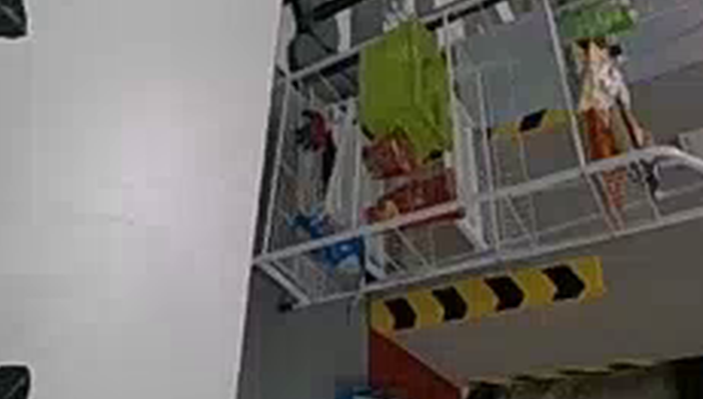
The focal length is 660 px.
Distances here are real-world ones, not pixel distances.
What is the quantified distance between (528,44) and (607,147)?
1.157m

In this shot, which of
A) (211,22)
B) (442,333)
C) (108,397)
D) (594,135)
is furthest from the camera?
(442,333)

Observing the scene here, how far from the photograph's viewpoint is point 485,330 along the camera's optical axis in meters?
2.458

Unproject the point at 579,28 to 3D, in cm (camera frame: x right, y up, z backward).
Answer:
(58.7, 44.3, -177.3)

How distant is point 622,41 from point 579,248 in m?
0.751

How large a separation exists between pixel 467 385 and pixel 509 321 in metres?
0.704

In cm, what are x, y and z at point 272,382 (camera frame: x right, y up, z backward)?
(-22.1, -50.2, -180.3)

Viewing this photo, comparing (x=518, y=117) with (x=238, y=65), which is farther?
(x=518, y=117)

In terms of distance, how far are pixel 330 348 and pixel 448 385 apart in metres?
1.012

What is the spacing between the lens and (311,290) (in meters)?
2.028

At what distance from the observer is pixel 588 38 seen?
69.20 inches

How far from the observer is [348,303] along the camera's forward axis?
7.582 ft

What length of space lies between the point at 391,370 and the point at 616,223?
1.186 metres

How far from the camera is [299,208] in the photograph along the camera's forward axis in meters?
2.044

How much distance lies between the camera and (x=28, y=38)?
14.33 inches

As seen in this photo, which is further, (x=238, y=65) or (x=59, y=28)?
(x=238, y=65)

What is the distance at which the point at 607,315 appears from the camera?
231.1 centimetres

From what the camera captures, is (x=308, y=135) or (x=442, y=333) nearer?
(x=308, y=135)

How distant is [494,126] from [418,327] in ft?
2.665

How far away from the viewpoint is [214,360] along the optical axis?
43.0 cm

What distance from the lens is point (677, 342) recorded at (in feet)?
8.063

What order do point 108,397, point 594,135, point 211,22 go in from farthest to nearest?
point 594,135 > point 211,22 > point 108,397

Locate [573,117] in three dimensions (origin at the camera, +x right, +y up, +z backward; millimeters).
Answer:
(486, 182, -1511)
